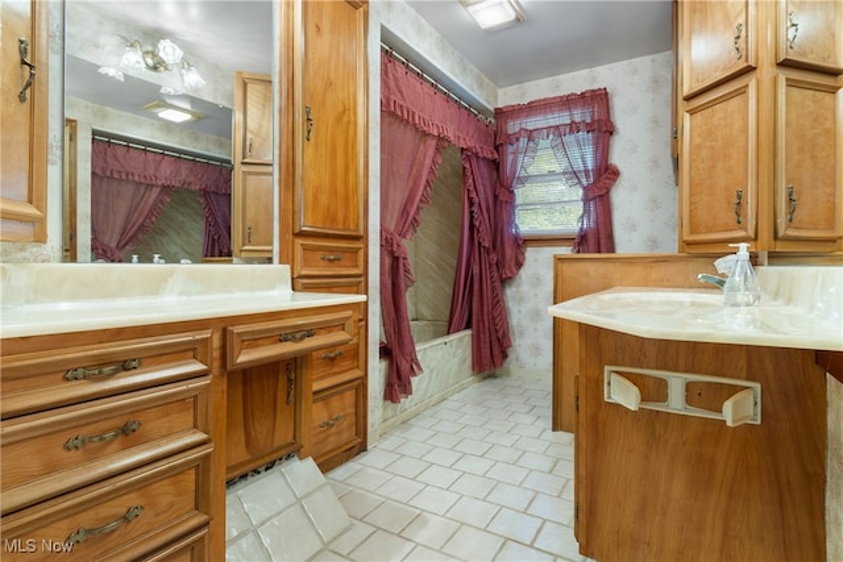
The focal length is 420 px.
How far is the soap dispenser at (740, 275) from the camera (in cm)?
133.9
